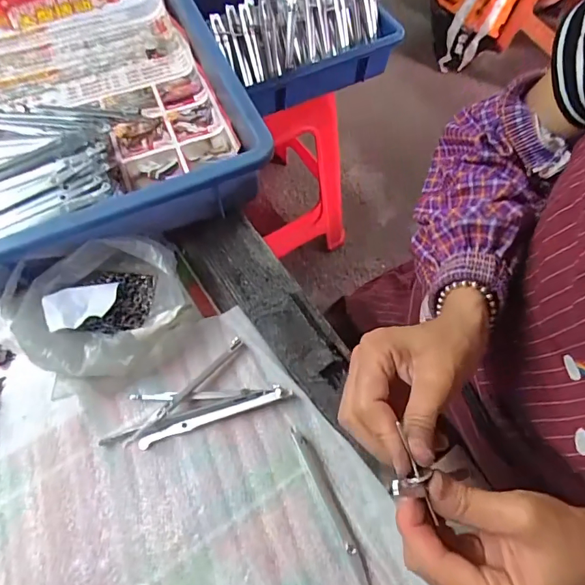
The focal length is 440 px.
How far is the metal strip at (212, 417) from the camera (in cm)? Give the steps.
Endpoints: (137, 443), (286, 389)
True size ~ 12.4 cm
Apparent size = sqrt((286 - 137)**2 + (443 - 389)**2) = 158 px
Distance = focal length * true size / apparent size = 440 * 12.4 / 158 = 34.5 cm
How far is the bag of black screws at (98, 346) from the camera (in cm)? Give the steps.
Endpoints: (1, 310), (196, 311)
True size ~ 15.9 cm
Apparent size = sqrt((196 - 1)**2 + (311 - 310)**2) = 195 px
Distance = focal length * true size / apparent size = 440 * 15.9 / 195 = 35.9 cm
